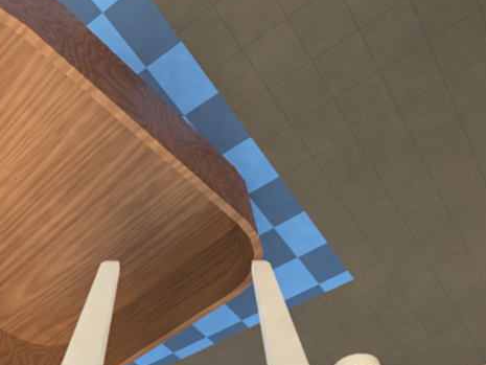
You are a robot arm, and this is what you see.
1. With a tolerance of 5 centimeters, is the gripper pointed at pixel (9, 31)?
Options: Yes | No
No
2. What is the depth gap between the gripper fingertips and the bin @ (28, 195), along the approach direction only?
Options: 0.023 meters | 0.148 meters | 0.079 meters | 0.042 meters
0.148 meters
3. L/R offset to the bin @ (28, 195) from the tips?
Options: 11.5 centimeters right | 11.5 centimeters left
11.5 centimeters left
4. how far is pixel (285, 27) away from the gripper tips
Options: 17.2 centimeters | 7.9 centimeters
17.2 centimeters
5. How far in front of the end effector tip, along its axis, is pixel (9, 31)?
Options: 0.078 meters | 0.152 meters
0.152 meters
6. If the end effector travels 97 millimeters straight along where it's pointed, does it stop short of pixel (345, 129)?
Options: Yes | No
Yes
